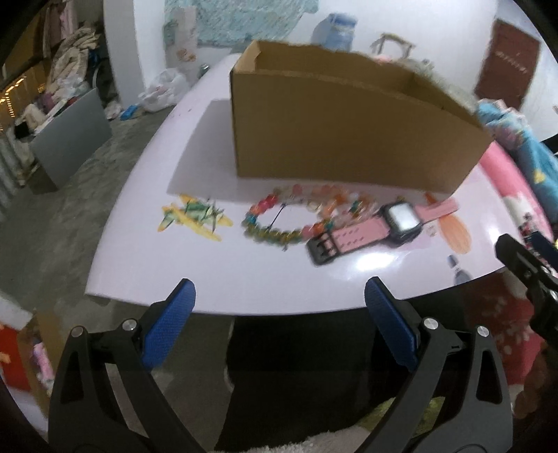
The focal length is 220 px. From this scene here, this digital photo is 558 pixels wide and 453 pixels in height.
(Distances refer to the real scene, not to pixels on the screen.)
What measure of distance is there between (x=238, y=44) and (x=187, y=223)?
1.970 metres

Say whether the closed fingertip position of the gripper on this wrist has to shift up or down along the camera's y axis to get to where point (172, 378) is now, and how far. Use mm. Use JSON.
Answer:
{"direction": "down", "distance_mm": 429}

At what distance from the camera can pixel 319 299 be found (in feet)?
0.499

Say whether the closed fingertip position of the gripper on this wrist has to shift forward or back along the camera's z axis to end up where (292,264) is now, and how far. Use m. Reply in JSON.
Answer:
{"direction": "forward", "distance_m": 0.036}

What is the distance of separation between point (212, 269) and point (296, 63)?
324 millimetres

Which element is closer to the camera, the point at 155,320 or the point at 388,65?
the point at 155,320

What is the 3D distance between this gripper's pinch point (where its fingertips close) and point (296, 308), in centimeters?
3.6

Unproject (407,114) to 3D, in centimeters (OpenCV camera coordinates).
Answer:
(11.1, -9.3, 14.5)

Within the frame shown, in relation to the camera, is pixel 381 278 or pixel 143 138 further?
pixel 143 138

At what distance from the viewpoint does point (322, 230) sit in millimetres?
177

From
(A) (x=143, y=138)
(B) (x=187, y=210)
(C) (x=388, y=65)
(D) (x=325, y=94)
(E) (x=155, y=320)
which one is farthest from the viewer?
(A) (x=143, y=138)

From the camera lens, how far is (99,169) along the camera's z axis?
0.854m

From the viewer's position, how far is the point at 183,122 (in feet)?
0.904

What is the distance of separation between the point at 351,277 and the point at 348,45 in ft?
6.709

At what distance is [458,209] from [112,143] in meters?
1.599

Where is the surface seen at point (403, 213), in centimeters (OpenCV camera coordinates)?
(12.1, -0.8, 18.6)

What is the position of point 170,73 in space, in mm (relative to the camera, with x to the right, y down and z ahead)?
(-880, -1187, 1242)

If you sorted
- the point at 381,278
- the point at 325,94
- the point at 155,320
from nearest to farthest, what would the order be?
the point at 155,320 < the point at 325,94 < the point at 381,278

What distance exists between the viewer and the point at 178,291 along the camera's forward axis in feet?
0.292

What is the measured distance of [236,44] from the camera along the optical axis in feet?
4.483

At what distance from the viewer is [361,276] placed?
0.539 ft

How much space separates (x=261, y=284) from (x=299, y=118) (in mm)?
133

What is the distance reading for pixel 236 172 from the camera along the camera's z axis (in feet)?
0.723

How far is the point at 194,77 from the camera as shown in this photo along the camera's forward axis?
58.29 inches

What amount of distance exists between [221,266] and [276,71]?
309mm

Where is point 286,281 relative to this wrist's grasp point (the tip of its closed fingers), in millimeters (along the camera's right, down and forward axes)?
(5, 11, 29)
